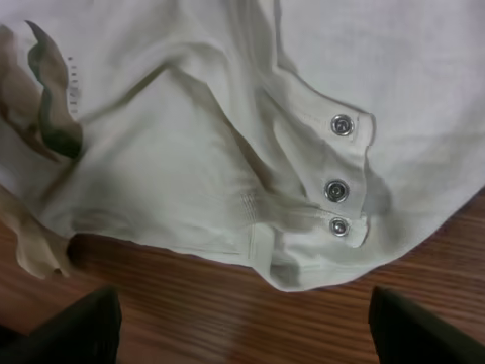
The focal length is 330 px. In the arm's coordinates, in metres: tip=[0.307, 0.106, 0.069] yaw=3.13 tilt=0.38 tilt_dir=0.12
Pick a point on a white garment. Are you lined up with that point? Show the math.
White garment: at (213, 153)
Going straight down, the gripper lands at: (309, 191)
Gap right in the image ~ -0.051 m
Gap up in the image ~ 0.010 m
Image right, in the arm's axes = (cos(yaw), sin(yaw)) = (cos(3.13), sin(3.13)) = (-1.000, 0.012)
Image up, in the arm's axes = (-sin(yaw), cos(yaw)) = (-0.012, -1.000)
Move = gap right * image right + gap up * image up = -0.051 * (-1.000, 0.012) + 0.010 * (-0.012, -1.000) = (0.051, -0.011) m
Target = tip + move = (0.307, 0.106) + (0.051, -0.011) = (0.358, 0.095) m
Length of the move = sqrt(0.051**2 + (-0.011)**2) = 0.052 m
Lined up (within 0.02 m)? 0.052 >= 0.02, so no
